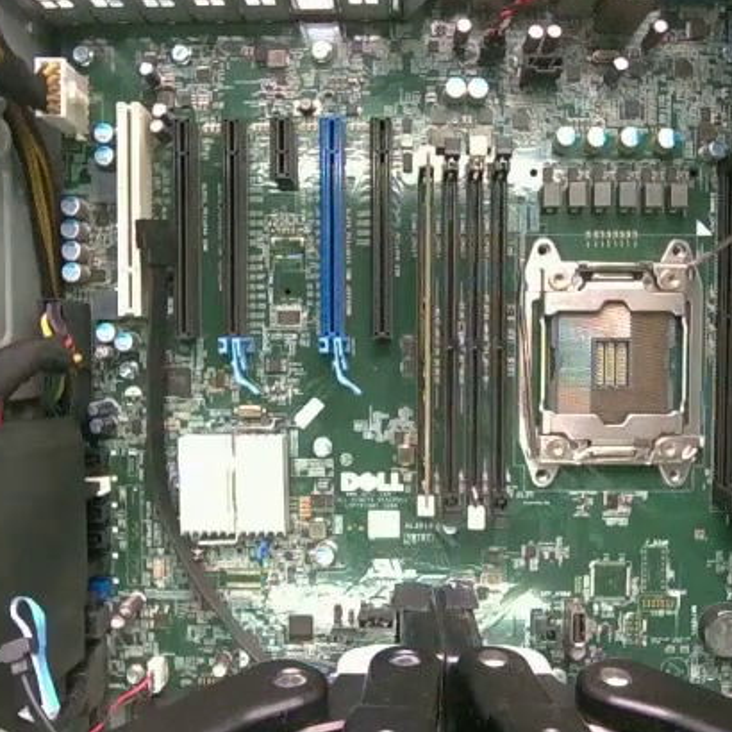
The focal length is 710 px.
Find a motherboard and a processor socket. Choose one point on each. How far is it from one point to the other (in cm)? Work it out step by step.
Motherboard: at (468, 357), depth ≈ 29.2 cm
Processor socket: at (611, 332), depth ≈ 29.2 cm
Difference across the image ≈ 6.0 cm
Depth difference = 29.2 - 29.2 = 0.0 cm
Straight-line distance = √(difference across the image² + depth difference²) = √(6.0² + 0.0²) = 6.0 cm
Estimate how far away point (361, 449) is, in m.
0.30
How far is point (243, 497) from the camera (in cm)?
29.3
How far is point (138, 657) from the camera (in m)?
0.30
